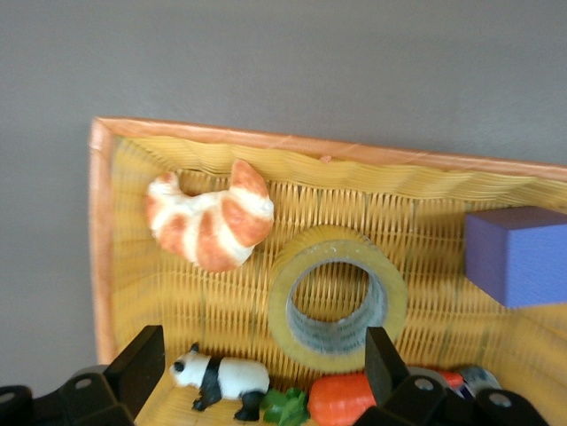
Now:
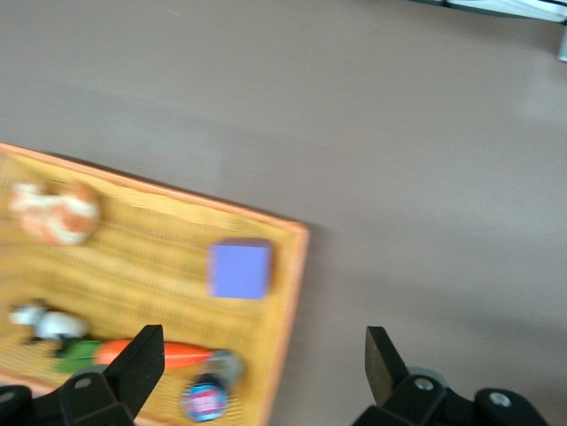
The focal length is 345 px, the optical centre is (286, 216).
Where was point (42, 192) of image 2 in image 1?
[181, 191]
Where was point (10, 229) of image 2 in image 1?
[139, 255]
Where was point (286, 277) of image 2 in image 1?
out of view
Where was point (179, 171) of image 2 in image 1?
[383, 124]
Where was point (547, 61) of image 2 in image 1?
out of view
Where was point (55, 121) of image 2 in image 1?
[168, 71]
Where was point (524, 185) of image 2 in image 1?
out of view
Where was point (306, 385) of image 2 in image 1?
out of view
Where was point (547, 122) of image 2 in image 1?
out of view
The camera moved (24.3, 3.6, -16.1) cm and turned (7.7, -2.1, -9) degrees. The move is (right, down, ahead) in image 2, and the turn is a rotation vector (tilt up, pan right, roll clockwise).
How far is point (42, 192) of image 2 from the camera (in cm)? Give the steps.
In image 1: (181, 191)
Lens distortion: small
Corrected for the turn = (181, 191) rotated by (-7.7, 2.1, 9) degrees = (197, 222)
Parallax in x = 197 - 42 = 155 px
Pixels from centre = 197 - 286 = -89 px
Depth = (focal length * move right - pixels from centre * move ahead) / parallax = (345 * 24.3 - (-89) * (-16.1)) / 155 = (8383.5 - 1432.9) / 155 = 6950.6 / 155 = 44.8 cm
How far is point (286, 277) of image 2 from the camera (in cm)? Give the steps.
In image 1: out of view, so can't triangulate
Estimated depth: about 39.4 cm
